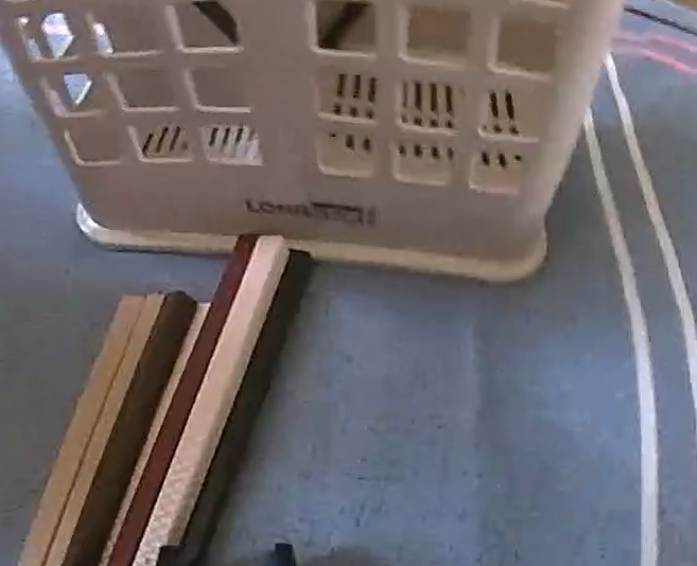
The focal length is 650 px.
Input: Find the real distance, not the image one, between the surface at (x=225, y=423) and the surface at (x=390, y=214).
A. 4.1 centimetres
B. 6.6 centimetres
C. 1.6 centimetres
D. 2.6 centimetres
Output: B.
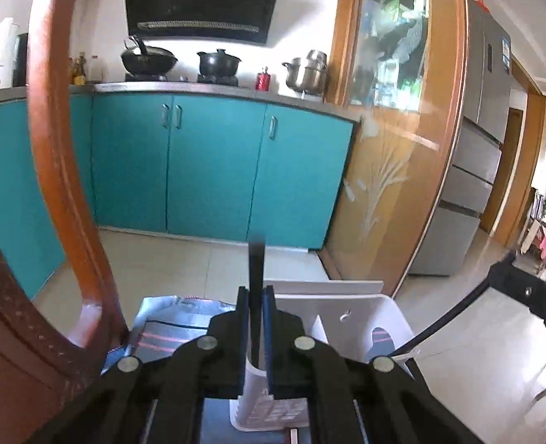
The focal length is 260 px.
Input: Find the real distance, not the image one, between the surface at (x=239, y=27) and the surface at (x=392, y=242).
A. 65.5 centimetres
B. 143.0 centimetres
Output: B.
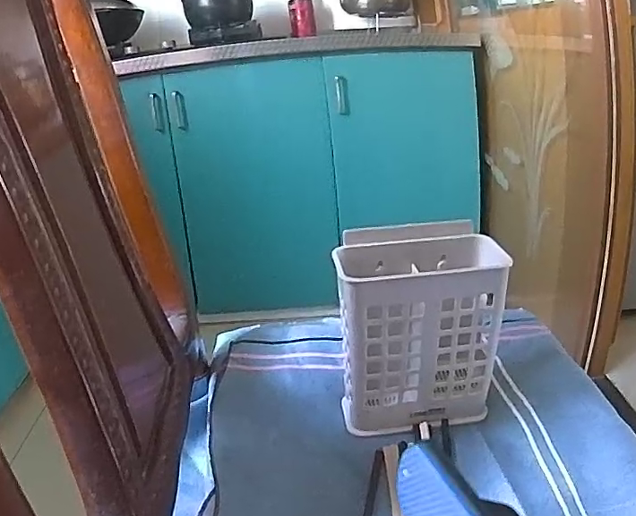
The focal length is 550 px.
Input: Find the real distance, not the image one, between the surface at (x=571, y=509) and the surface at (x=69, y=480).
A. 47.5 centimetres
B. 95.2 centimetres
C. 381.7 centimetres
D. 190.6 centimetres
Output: B.
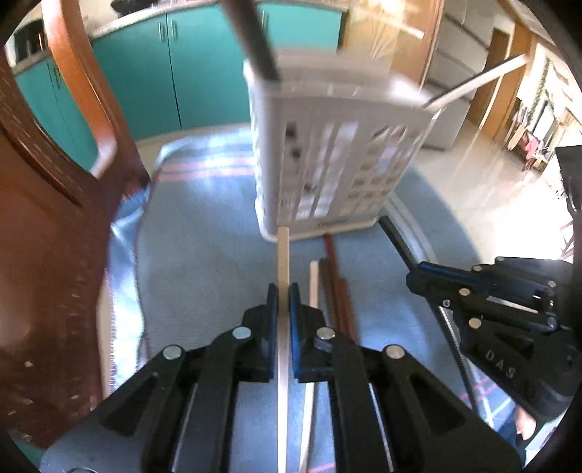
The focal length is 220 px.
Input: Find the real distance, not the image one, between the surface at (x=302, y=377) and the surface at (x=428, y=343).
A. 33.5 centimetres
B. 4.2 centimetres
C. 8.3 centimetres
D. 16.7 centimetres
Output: D.
